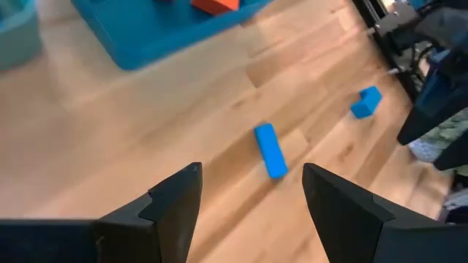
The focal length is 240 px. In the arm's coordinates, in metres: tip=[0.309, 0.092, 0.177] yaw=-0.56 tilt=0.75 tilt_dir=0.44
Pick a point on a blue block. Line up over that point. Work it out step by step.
Blue block: pixel (267, 139)
Going straight down, the gripper lands at: (171, 189)
Error right in the picture ≈ 0.126 m
Error up in the picture ≈ 0.068 m
Picture right, in the arm's axes = (cos(yaw), sin(yaw)) = (cos(-0.56), sin(-0.56)) = (0.847, -0.531)
Picture up, in the arm's axes = (-sin(yaw), cos(yaw)) = (0.531, 0.847)
Move = error right × picture right + error up × picture up = 0.126 × (0.847, -0.531) + 0.068 × (0.531, 0.847) = (0.143, -0.009) m
New position = tip + move = (0.309, 0.092) + (0.143, -0.009) = (0.452, 0.083) m
Distance to move = √(0.143² + (-0.009)²) = 0.143 m
Lined up already (within 0.02 m)? 0.143 ≥ 0.02, so no
